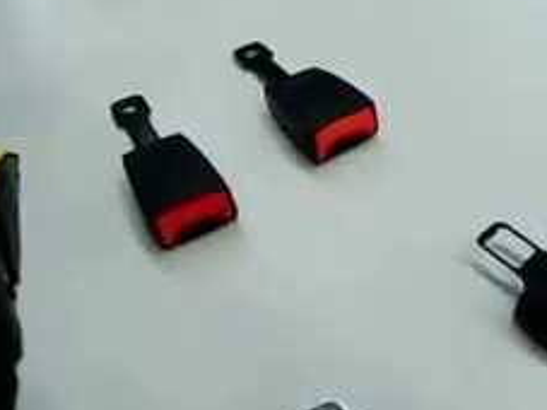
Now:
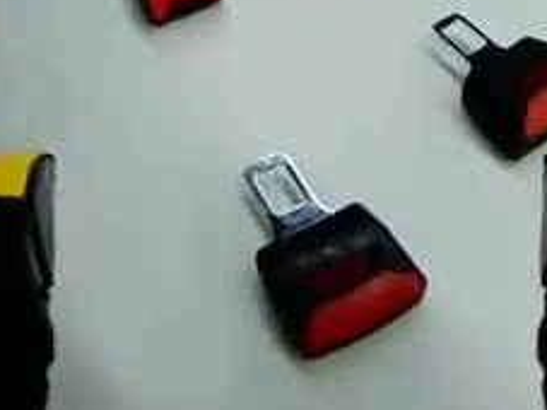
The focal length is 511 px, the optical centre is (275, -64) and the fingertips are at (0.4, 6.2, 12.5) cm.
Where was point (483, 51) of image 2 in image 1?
[532, 260]
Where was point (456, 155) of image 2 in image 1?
[516, 374]
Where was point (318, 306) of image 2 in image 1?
out of view
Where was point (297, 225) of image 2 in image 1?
out of view
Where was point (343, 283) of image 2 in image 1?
out of view
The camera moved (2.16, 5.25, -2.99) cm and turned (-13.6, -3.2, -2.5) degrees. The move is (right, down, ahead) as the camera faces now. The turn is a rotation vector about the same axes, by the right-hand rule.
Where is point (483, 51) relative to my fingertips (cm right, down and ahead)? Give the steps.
Match in image 1: (532, 260)
Lens distortion: too large to triangulate
Depth by eye ≈ 23.3 cm
Right of the camera ≈ 10.3 cm
Down from the camera ≈ 5.7 cm
Offset = (right, down, depth) - fingertips = (10.3, 5.7, 23.3) - (0.4, 6.2, 12.5) = (9.9, -0.5, 10.8) cm
Between the fingers? no
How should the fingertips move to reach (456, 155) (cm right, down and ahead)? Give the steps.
Match in image 1: (516, 374)
Lens distortion: too large to triangulate
Depth by eye ≈ 20.4 cm
Right of the camera ≈ 8.1 cm
Down from the camera ≈ 9.8 cm
Offset = (right, down, depth) - fingertips = (8.1, 9.8, 20.4) - (0.4, 6.2, 12.5) = (7.7, 3.6, 7.9) cm
Between the fingers? no
